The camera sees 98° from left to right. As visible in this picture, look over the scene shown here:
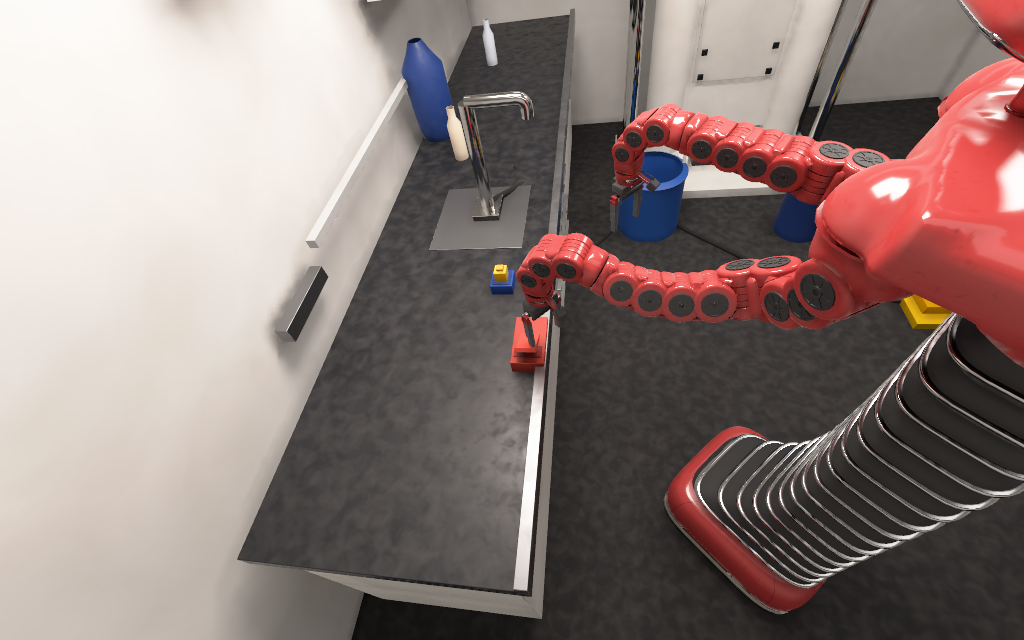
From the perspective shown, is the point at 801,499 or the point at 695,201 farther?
the point at 695,201

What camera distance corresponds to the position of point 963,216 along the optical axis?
44.4 centimetres

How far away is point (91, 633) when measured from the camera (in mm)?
790

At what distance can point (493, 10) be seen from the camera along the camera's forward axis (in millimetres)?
3089

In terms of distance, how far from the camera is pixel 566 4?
3.011 meters

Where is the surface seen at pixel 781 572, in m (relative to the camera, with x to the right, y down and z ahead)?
(0.817, 0.765, 1.345)

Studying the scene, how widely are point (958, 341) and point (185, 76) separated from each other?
1488 millimetres

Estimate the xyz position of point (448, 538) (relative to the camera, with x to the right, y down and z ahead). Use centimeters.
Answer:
(-14.1, 48.4, 98.3)

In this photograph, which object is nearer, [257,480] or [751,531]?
[257,480]

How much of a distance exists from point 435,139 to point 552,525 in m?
1.764

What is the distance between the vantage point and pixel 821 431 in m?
1.858

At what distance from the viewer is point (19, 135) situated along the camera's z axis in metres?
0.689

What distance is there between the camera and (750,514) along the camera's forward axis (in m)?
1.324

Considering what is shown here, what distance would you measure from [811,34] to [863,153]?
208.3 cm

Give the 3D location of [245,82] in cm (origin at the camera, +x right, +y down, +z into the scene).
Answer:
(-68.1, -60.7, 113.4)

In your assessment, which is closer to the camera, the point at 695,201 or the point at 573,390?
the point at 573,390

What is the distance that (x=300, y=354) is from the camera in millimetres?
1348

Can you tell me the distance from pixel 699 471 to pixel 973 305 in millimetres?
1281

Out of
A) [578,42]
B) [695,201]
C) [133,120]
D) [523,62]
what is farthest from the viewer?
[578,42]

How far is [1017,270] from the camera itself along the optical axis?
0.417m

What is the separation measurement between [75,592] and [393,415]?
647 millimetres

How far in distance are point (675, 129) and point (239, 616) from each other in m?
1.575

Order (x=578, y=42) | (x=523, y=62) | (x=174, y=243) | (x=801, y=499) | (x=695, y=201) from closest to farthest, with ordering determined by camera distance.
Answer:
(x=174, y=243) < (x=801, y=499) < (x=523, y=62) < (x=695, y=201) < (x=578, y=42)
